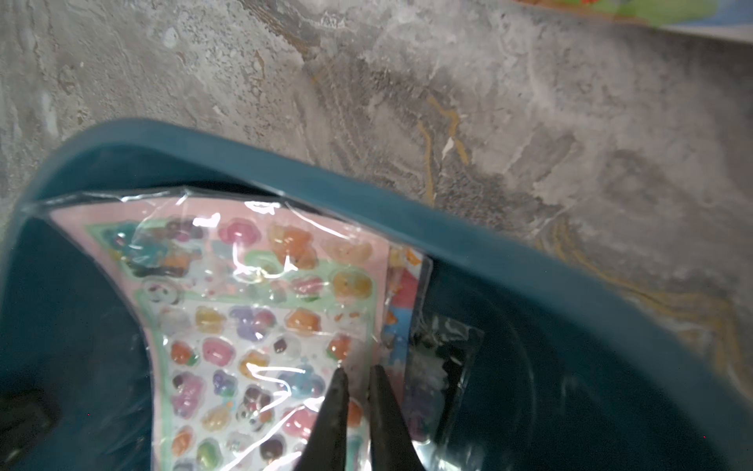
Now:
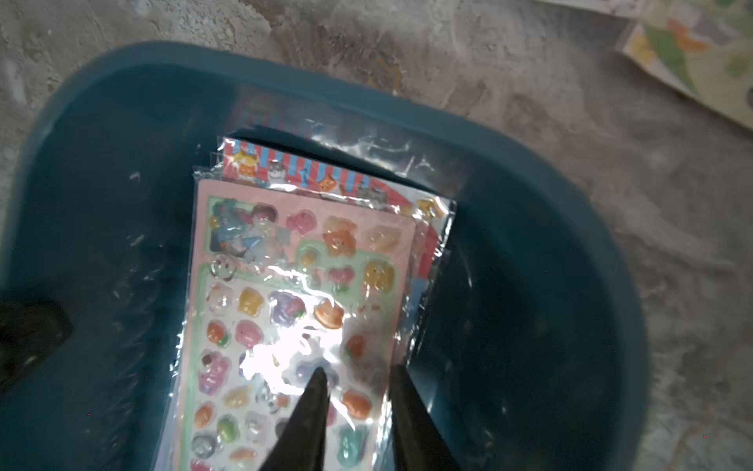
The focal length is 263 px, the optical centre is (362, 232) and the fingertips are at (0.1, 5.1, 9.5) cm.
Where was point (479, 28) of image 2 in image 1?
[567, 63]
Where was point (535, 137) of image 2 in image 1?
[647, 208]
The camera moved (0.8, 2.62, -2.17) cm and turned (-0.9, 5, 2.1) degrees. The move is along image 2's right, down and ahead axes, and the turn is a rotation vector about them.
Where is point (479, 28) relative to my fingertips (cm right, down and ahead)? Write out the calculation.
In image 1: (567, 63)
Lens distortion: small
Without the rotation = (567, 63) rotated by (0.9, -5, -2.1) degrees = (528, 61)
Shift in x = 528 − 479 = 49 px
Pixels from centre = 528 − 362 = 166 px
Depth = (focal length × move right − pixels from centre × move ahead) ÷ shift = (263 × 0.8 − 166 × (-2.17)) ÷ 49 = (210.4 − (-360.22)) ÷ 49 = 570.62 ÷ 49 = 11.6 cm
Right of the camera ≈ 5.2 cm
Down from the camera ≈ -8.4 cm
From the fingertips = (right, down, depth) − fingertips = (5.2, -8.4, 11.6) − (0.1, 5.1, 9.5) = (5.1, -13.5, 2.1) cm
Would closing now pinch that exact spot? no
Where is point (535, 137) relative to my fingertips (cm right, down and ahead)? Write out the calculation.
In image 1: (647, 208)
Lens distortion: small
Without the rotation = (647, 208) rotated by (0.9, -5, -2.1) degrees = (601, 197)
Shift in x = 601 − 535 = 66 px
Pixels from centre = 601 − 362 = 239 px
Depth = (focal length × move right − pixels from centre × move ahead) ÷ shift = (263 × 0.8 − 239 × (-2.17)) ÷ 66 = (210.4 − (-518.63)) ÷ 66 = 729.03 ÷ 66 = 11.0 cm
Right of the camera ≈ 7.3 cm
Down from the camera ≈ -3.7 cm
From the fingertips = (right, down, depth) − fingertips = (7.3, -3.7, 11.0) − (0.1, 5.1, 9.5) = (7.2, -8.8, 1.5) cm
Would closing now pinch that exact spot? no
